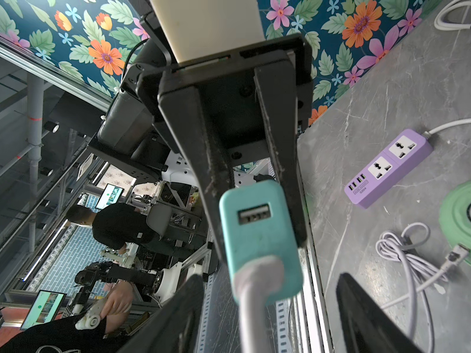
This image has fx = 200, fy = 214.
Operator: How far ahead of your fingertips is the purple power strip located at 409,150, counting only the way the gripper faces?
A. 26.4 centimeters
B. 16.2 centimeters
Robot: A
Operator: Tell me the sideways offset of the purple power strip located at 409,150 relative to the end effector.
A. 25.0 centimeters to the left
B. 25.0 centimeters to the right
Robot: B
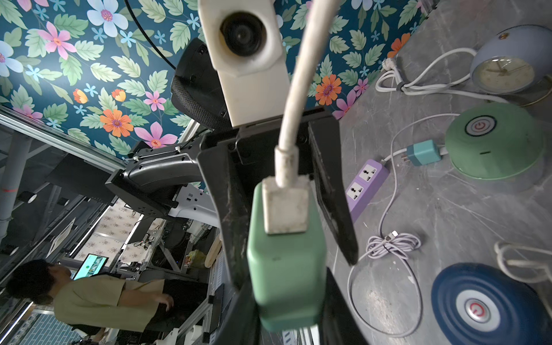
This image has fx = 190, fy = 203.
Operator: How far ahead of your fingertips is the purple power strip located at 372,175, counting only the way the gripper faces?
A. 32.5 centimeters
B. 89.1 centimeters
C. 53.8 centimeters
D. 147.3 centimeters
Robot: A
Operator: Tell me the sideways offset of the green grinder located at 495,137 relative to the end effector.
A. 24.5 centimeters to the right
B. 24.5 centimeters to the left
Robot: A
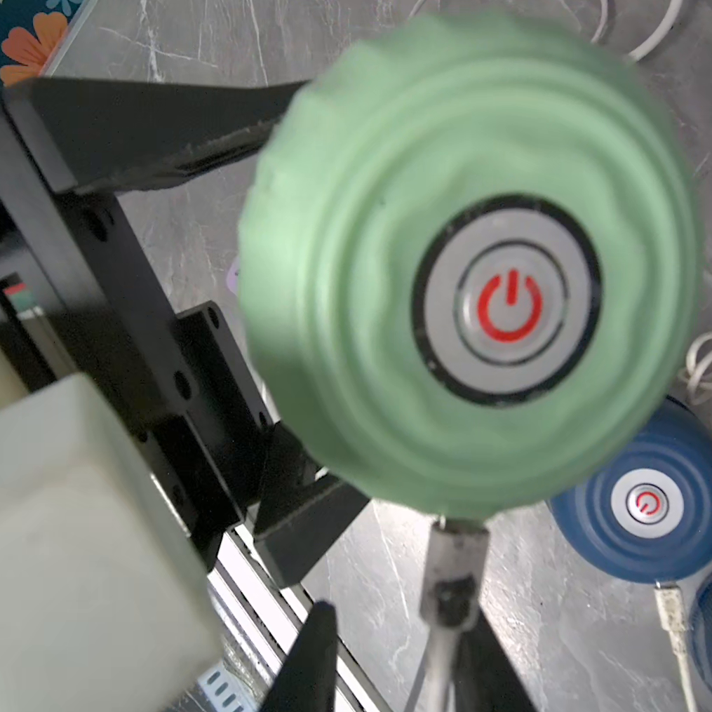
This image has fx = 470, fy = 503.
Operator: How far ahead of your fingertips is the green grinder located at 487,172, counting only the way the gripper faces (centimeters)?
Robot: 0.7 centimeters
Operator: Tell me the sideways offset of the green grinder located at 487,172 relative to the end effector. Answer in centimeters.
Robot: 1.4 centimeters to the right
